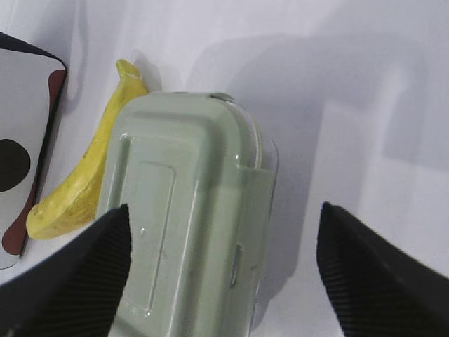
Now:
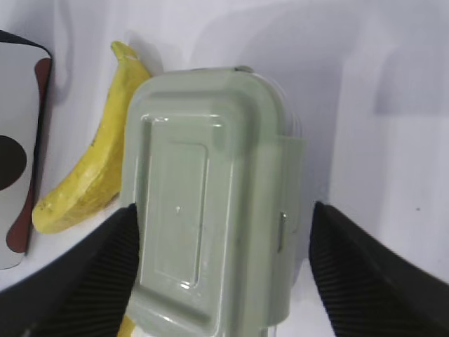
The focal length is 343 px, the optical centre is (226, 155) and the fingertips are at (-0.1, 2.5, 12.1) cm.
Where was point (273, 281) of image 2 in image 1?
[223, 316]
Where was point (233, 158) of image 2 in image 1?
[197, 184]
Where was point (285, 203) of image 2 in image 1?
[243, 237]
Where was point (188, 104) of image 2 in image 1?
[163, 125]
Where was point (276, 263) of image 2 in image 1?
[228, 299]
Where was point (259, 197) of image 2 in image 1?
[218, 228]
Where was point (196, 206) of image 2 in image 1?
[159, 230]
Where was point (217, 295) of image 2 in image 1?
[166, 325]
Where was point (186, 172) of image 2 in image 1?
[154, 194]
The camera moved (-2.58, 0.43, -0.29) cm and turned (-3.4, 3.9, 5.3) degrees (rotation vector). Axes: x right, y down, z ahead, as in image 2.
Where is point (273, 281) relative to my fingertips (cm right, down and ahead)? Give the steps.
Match in image 1: (223, 316)
Lens distortion: small
Corrected for the turn = (223, 316) rotated by (3.4, -3.9, -5.3) degrees = (214, 293)
Shift in x = 214 - 273 = -59 px
Pixels from centre = 214 - 226 = -12 px
Depth = (focal length × move right - pixels from centre × move ahead) / shift = (343 × (-2.58) - (-12) × (-0.29)) / (-59) = (-884.94 - 3.48) / (-59) = -888.42 / (-59) = 15.1 cm
Right of the camera = (x - centre x) × depth / focal length = (273 - 226) × 15.1 / 343 = 2.1 cm
Down from the camera = (y - centre y) × depth / focal length = (281 - 155) × 15.1 / 343 = 5.5 cm
From the fingertips = (right, down, depth) - fingertips = (2.1, 5.5, 15.1) - (-0.1, 2.5, 12.1) = (2.2, 3.0, 3.0) cm
If I closed now, would that point be between the fingertips? no
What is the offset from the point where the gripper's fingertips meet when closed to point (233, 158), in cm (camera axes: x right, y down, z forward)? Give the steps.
Match in image 1: (197, 184)
Lens distortion: small
Corrected for the turn = (197, 184) rotated by (3.4, -3.9, -5.3) degrees = (175, 167)
Shift in x = 175 - 233 = -58 px
Pixels from centre = 175 - 226 = -51 px
Depth = (focal length × move right - pixels from centre × move ahead) / shift = (343 × (-2.58) - (-51) × (-0.29)) / (-58) = (-884.94 - 14.79) / (-58) = -899.73 / (-58) = 15.5 cm
Right of the camera = (x - centre x) × depth / focal length = (233 - 226) × 15.5 / 343 = 0.3 cm
Down from the camera = (y - centre y) × depth / focal length = (158 - 155) × 15.5 / 343 = 0.1 cm
From the fingertips = (right, down, depth) - fingertips = (0.3, 0.1, 15.5) - (-0.1, 2.5, 12.1) = (0.4, -2.4, 3.4) cm
If I closed now, would that point be between the fingertips? no
